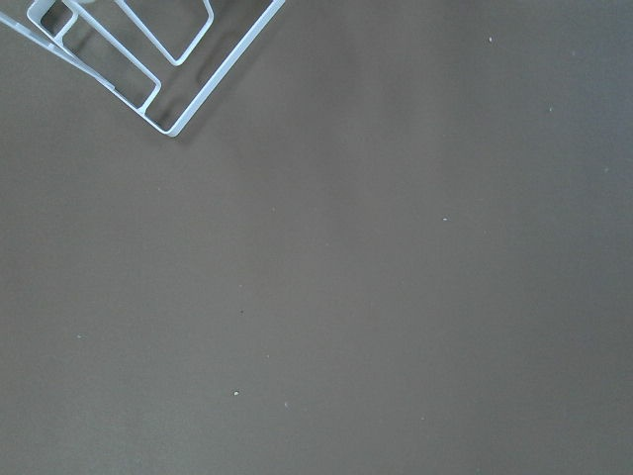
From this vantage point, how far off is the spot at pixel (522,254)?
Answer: about 0.335 metres
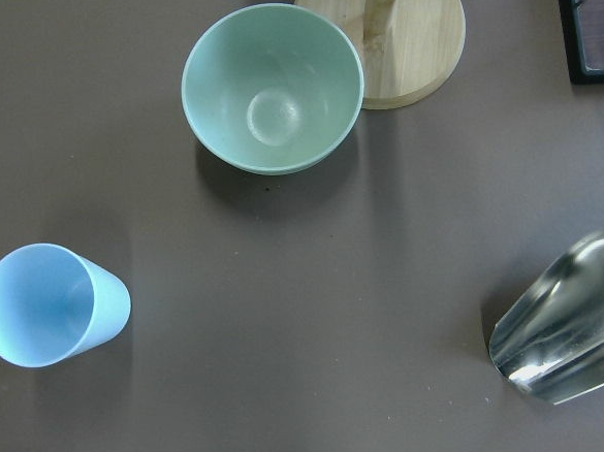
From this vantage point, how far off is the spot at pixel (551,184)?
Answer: about 0.389 metres
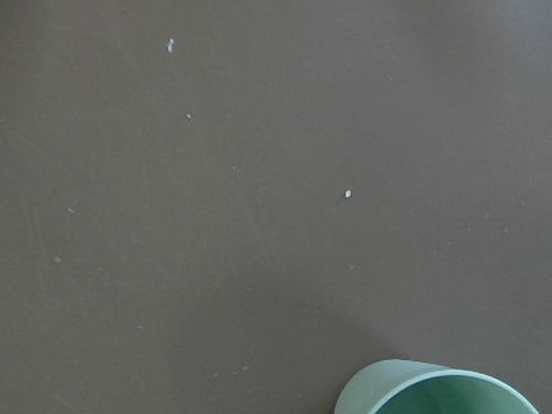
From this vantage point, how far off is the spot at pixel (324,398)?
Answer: about 0.295 metres
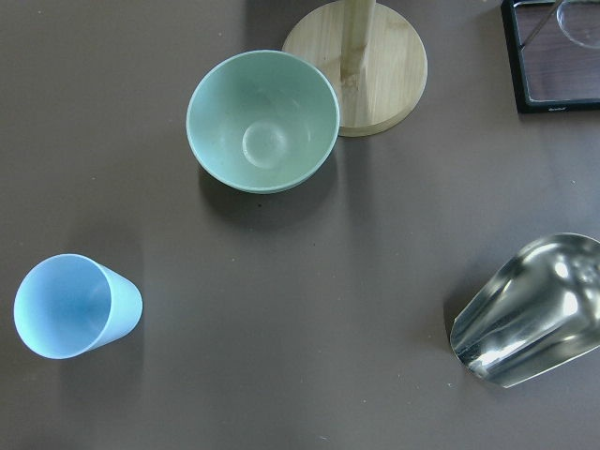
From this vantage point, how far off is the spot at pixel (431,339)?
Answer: about 0.389 metres
